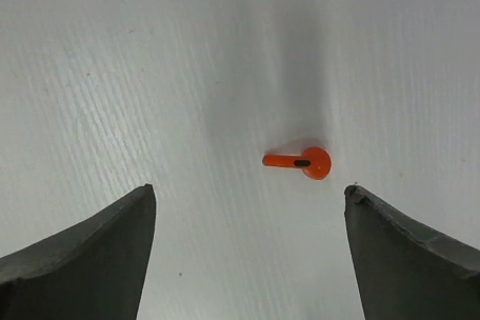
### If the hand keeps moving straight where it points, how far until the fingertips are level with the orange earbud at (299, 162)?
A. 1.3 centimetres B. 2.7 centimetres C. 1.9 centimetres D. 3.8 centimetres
D

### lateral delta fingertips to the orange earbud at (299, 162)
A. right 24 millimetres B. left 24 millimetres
A

